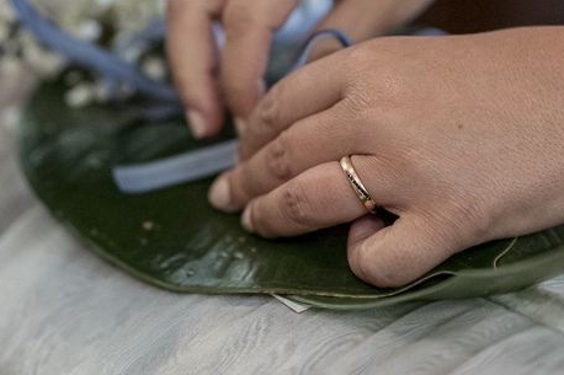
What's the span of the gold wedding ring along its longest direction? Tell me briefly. Best guess, 2.0 cm.
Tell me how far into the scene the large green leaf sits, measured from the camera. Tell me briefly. 52.0 cm, roughly.
